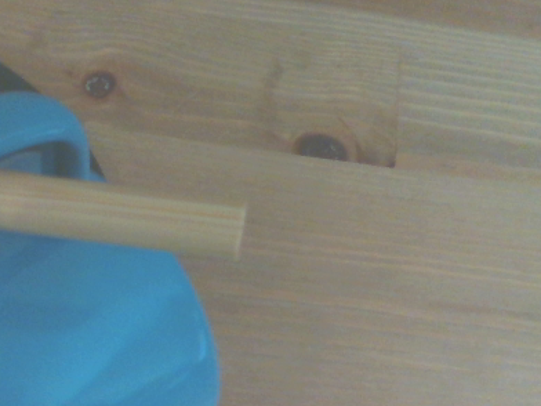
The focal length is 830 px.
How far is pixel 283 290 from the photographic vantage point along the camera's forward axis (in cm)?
28.1

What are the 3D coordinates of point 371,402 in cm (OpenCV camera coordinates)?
(3.4, 6.7, 27.9)

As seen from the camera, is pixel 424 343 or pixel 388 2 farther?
pixel 388 2

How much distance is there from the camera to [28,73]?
0.907 ft

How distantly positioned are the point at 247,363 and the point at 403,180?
0.087 metres

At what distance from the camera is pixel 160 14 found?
0.294 m

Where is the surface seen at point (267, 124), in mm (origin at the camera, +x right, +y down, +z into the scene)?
(-1, -27, 294)

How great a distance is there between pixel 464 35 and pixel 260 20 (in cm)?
7.8

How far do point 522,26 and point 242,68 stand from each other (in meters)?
0.111

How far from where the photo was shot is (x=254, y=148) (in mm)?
291

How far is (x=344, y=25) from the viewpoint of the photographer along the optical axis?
311 mm

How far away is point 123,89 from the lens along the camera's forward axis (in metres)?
0.284

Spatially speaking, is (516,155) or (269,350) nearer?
(269,350)

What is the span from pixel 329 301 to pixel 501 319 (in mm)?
63

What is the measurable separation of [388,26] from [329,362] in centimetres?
12.5

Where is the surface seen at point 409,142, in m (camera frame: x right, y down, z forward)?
(0.050, -0.021, 0.307)

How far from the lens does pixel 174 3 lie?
29.6 centimetres

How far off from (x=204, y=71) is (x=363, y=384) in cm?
12.0

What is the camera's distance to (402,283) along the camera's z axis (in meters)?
0.293

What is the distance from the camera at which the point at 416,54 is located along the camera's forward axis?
0.315 m

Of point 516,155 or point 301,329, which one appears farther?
point 516,155
